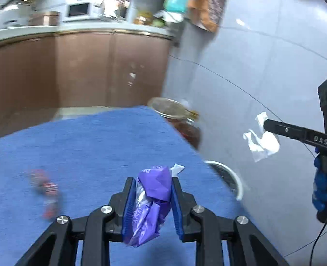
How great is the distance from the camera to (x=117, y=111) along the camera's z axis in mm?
433

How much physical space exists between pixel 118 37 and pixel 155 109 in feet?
1.995

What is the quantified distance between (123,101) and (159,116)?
2.750ft

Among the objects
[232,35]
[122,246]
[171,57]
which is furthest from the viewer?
[171,57]

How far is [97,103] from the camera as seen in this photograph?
1144mm

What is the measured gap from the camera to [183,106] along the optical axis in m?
1.045

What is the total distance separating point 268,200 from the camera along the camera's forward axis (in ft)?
1.436

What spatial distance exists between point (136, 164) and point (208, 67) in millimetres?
813

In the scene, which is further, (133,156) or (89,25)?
(89,25)

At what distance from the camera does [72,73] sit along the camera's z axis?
91.8cm

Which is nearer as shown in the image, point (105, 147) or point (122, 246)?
point (122, 246)

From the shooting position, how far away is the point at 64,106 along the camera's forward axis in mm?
1052

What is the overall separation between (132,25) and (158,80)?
50.4 centimetres

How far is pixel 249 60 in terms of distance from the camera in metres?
0.535

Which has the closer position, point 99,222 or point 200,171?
point 99,222

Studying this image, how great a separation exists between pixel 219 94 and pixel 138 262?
31.98 inches

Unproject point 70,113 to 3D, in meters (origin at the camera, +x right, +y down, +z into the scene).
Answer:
(-0.803, -0.182, 1.100)

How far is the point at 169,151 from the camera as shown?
34.2cm

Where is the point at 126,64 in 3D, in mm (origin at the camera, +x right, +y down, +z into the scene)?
(-274, -521, 1019)

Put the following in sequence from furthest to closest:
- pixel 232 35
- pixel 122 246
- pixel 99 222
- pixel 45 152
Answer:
pixel 232 35 → pixel 45 152 → pixel 122 246 → pixel 99 222

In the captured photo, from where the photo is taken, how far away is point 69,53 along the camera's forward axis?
81.9cm

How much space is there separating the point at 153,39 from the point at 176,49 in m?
0.195

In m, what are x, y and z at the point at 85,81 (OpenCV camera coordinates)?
(-0.599, -0.413, 0.993)
